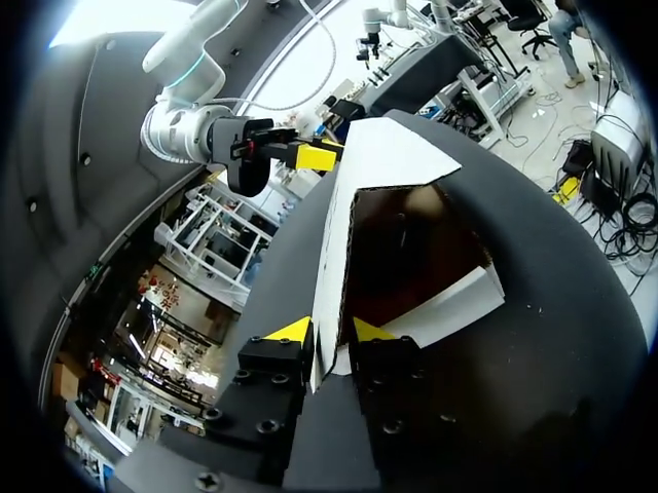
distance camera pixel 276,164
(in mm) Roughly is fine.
4749 millimetres

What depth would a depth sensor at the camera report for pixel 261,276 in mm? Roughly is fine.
637 millimetres

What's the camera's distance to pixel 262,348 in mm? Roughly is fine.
77 millimetres

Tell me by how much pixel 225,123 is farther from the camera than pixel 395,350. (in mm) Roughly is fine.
147 millimetres

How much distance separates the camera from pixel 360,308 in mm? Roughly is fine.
191 millimetres

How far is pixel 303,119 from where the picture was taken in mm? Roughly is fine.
4341 millimetres

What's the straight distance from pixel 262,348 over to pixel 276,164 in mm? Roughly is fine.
5174 millimetres

